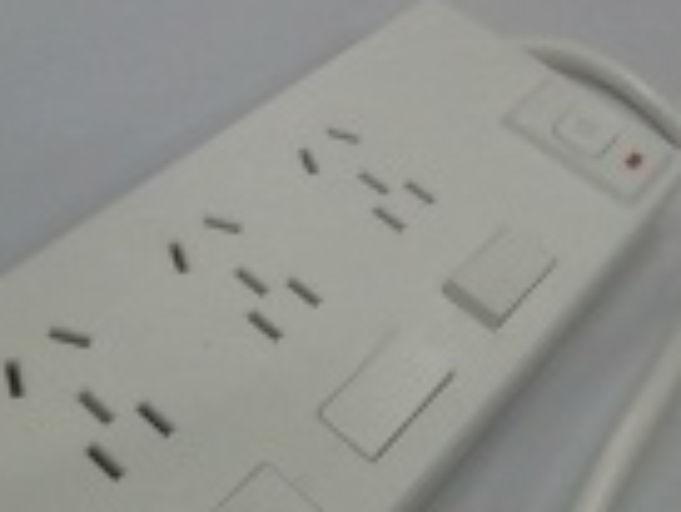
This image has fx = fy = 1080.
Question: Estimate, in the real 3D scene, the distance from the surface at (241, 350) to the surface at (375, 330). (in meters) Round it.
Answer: 0.03 meters

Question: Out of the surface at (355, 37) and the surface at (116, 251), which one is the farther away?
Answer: The surface at (355, 37)

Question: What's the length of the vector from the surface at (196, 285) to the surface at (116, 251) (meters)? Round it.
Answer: 0.02 meters

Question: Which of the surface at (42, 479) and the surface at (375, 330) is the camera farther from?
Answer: The surface at (375, 330)

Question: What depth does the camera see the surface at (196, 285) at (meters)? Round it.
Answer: 0.22 meters

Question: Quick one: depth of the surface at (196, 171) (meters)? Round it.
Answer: 0.24 meters

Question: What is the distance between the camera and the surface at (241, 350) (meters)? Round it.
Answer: 0.21 meters

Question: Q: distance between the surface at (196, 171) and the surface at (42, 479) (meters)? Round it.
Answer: 0.08 meters

